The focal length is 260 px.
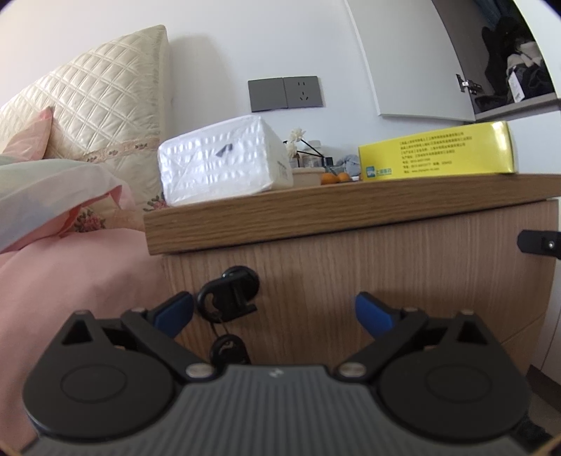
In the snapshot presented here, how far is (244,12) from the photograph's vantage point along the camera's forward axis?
0.499 meters

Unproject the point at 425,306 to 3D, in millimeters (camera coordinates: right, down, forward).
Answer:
(103, 51, 156)

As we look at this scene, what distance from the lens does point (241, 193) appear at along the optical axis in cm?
17.4

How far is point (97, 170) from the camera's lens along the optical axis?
259 millimetres

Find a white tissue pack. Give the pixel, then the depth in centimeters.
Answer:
[224,161], 17.3 centimeters

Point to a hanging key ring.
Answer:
(228, 294)

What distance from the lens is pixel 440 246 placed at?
5.90 inches

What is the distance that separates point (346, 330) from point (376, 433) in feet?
0.400

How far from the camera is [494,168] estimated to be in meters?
0.138

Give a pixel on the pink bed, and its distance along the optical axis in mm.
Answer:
(70, 280), 162 mm

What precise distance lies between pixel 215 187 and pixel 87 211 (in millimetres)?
392

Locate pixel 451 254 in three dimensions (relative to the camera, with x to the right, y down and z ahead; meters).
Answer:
(0.120, 0.014, 0.151)

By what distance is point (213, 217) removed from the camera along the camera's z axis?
13.2 centimetres

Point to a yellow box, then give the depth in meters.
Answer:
(435, 154), 0.180 meters

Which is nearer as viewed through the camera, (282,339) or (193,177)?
(282,339)

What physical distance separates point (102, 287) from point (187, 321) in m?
0.132

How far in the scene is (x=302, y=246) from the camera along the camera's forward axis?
0.145 meters

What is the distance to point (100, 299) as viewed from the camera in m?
0.181

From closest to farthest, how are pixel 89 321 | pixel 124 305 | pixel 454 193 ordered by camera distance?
pixel 89 321, pixel 454 193, pixel 124 305

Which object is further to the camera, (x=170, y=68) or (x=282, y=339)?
(x=170, y=68)

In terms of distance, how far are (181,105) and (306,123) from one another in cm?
30.0
